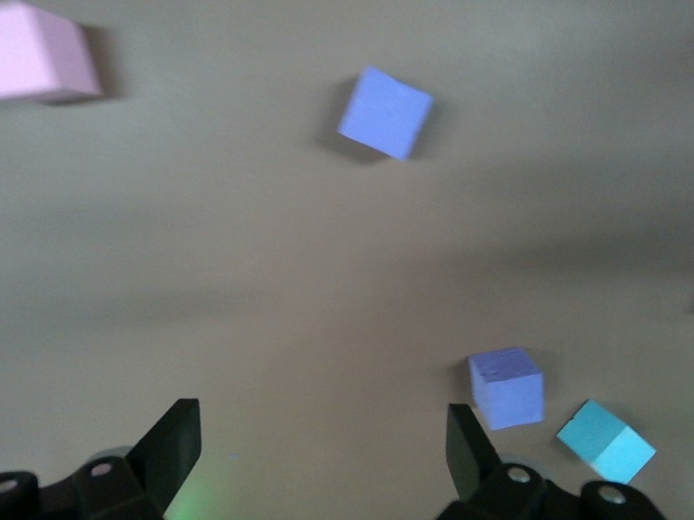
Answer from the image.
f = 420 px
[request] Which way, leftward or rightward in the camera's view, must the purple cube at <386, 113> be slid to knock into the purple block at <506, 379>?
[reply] rightward
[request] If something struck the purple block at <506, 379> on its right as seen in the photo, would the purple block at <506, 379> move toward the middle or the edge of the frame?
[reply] the middle
